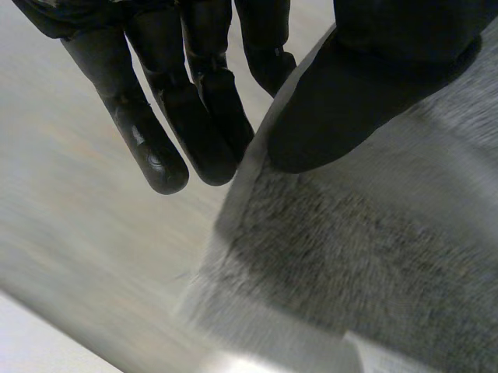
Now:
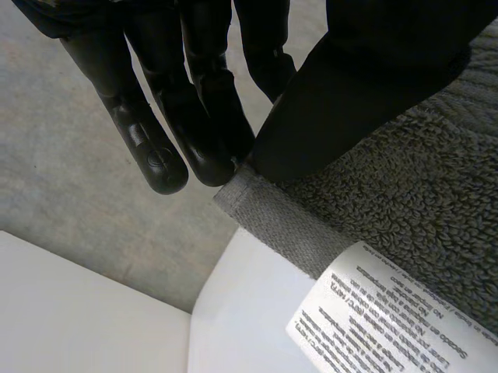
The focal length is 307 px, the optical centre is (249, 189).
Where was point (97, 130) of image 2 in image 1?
[138, 225]
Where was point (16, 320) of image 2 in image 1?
out of view
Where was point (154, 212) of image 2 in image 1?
[173, 306]
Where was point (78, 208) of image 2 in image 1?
[102, 293]
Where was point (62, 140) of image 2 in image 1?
[104, 229]
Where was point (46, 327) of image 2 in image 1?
out of view
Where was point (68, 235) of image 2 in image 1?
[86, 318]
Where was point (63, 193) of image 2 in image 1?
[92, 277]
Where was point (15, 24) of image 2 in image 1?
[92, 129]
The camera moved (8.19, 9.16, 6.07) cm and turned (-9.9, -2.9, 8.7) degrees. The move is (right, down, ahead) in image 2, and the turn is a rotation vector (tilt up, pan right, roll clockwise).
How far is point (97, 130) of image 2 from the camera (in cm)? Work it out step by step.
Same point in image 1: (138, 225)
Lens distortion: small
With the camera's turn undone = (138, 225) rotated by (9.9, 2.9, -8.7) degrees = (159, 187)
Shift in x = 159 - 97 = 62 px
Pixels from centre = 159 - 249 = -90 px
Depth = (focal length * move right - pixels from centre * move ahead) / shift = (307 * 8.19 - (-90) * 6.07) / 62 = (2514.33 - (-546.3)) / 62 = 3060.63 / 62 = 49.4 cm
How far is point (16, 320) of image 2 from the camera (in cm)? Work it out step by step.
Same point in image 1: out of view, so can't triangulate
Depth by eye ≈ 37.1 cm
